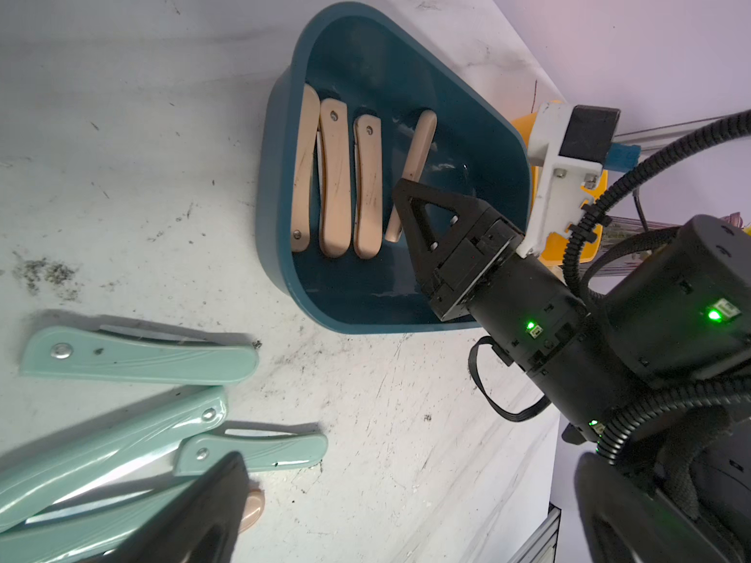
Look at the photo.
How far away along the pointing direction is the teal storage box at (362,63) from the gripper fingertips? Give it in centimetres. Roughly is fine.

19 cm.

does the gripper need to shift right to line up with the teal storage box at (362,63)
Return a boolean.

False

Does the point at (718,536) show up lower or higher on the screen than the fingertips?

Lower.

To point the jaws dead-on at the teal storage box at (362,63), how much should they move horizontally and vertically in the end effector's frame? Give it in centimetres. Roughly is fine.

Left 3 cm, up 11 cm.

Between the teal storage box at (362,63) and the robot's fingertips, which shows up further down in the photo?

The robot's fingertips.

